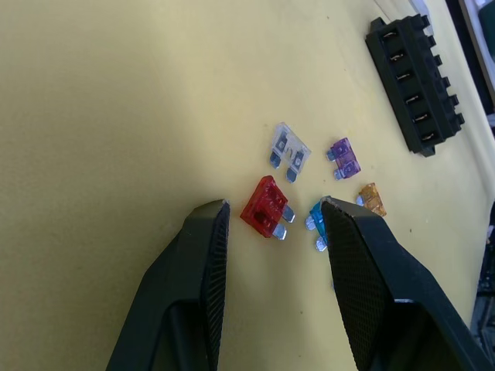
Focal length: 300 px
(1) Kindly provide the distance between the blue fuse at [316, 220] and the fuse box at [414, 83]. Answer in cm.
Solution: ~15.4 cm
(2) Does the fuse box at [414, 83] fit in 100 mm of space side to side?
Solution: Yes
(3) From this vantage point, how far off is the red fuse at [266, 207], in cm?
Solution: ~10.6 cm
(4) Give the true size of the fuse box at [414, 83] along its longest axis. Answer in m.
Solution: ~0.095 m
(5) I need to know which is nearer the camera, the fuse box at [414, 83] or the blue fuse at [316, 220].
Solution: The blue fuse
